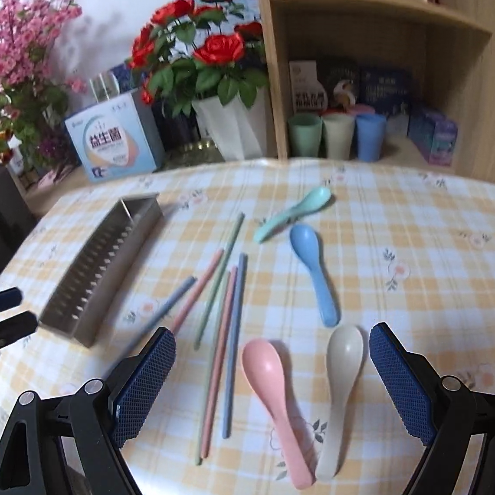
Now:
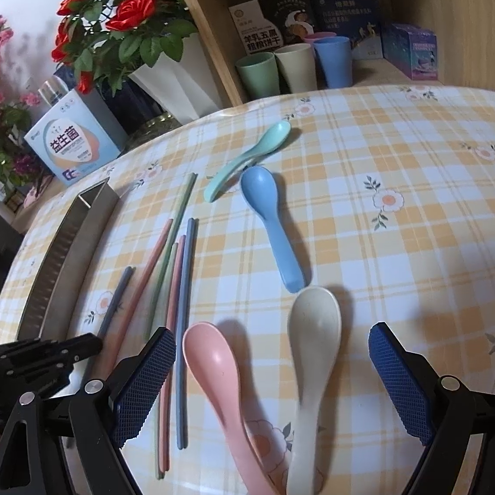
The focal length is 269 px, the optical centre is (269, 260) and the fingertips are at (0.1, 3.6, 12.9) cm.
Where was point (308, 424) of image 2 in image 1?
[336, 420]
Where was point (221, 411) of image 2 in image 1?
[270, 408]
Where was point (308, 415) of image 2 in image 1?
[336, 414]
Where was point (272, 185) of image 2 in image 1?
[315, 242]
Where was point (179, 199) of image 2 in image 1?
[229, 233]
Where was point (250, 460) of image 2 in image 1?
[293, 443]
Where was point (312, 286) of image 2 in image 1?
[343, 324]
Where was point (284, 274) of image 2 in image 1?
[323, 313]
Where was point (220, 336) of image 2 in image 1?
[274, 351]
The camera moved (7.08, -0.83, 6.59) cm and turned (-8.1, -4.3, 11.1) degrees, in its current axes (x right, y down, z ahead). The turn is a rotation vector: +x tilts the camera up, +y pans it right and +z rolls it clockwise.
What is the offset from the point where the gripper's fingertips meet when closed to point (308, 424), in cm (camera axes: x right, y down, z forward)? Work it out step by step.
Match in image 1: (336, 420)
Lens distortion: too large to triangulate
Depth ~ 13.8 cm
Right of the camera ~ 2.3 cm
Down from the camera ~ 9.8 cm
From the fingertips = (right, down, depth) - fingertips = (2.3, 9.8, 13.8) - (0.1, 3.6, 12.9) = (2.2, 6.2, 0.9) cm
If I closed now, would that point be between the fingertips? no
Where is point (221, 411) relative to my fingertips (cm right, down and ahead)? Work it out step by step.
Match in image 1: (270, 408)
Lens distortion: too large to triangulate
Depth ~ 15.9 cm
Right of the camera ~ -3.2 cm
Down from the camera ~ 10.2 cm
From the fingertips = (right, down, depth) - fingertips = (-3.2, 10.2, 15.9) - (0.1, 3.6, 12.9) = (-3.3, 6.6, 3.0) cm
If I closed now, would that point be between the fingertips? no
